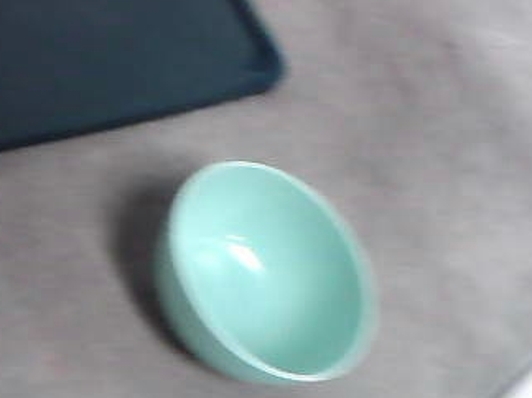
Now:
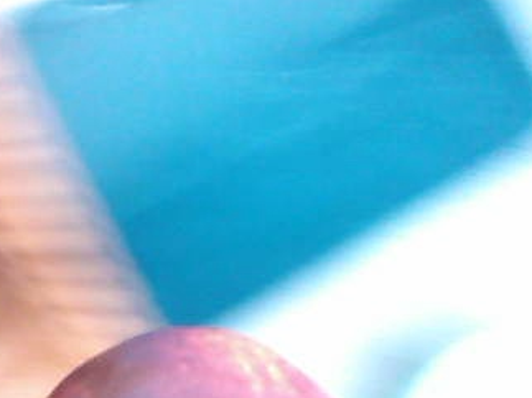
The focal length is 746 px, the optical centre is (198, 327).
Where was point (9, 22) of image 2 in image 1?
out of view
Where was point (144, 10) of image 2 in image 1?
out of view
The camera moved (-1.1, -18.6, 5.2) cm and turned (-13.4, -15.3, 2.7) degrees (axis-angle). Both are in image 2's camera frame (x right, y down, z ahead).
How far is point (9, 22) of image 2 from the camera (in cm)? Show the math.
In image 1: out of view, so can't triangulate
Depth by eye ≈ 30.8 cm
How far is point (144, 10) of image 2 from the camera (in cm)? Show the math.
In image 1: out of view, so can't triangulate
Depth by eye ≈ 32.6 cm
